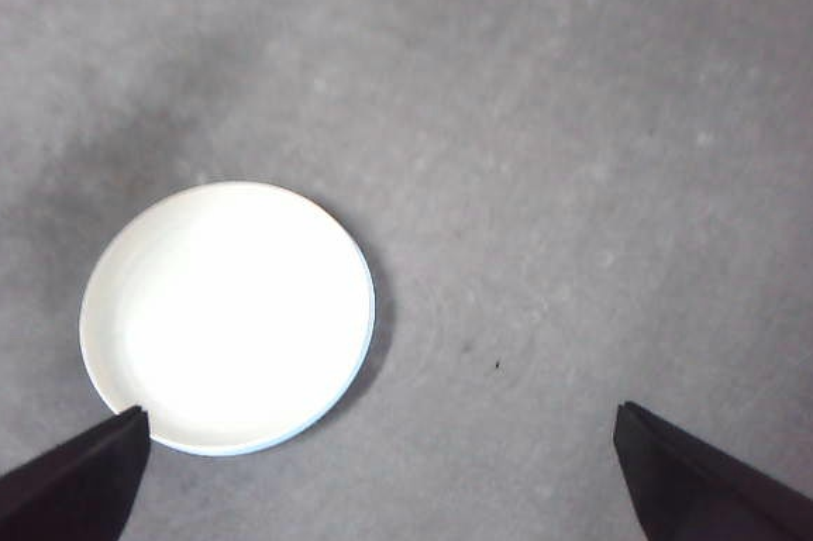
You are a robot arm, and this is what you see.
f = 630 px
Operator: Where does the white plate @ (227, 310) sit laterally compared with the fingertips? I need it in cm.
Robot: 11.6 cm left or so.
Operator: How much farther forward along the gripper's axis is the white plate than the fingertips? I need it in cm.
Robot: About 33.1 cm along the axis.
